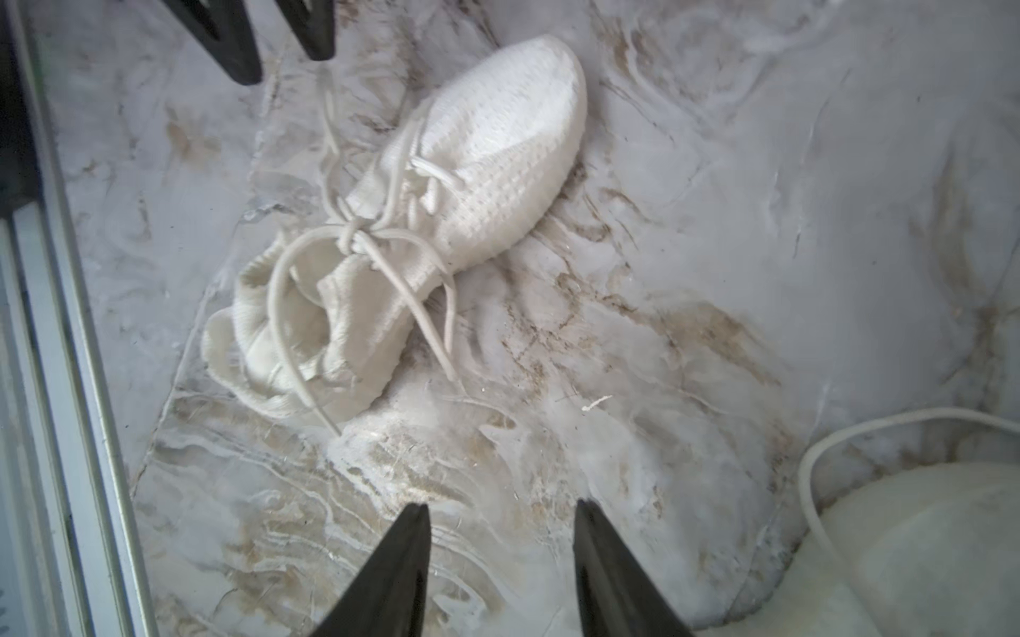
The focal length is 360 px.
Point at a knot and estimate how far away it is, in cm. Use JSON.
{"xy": [359, 222], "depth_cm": 15.9}
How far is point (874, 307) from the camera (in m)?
0.184
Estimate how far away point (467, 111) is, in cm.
19.2
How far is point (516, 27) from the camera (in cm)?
22.3
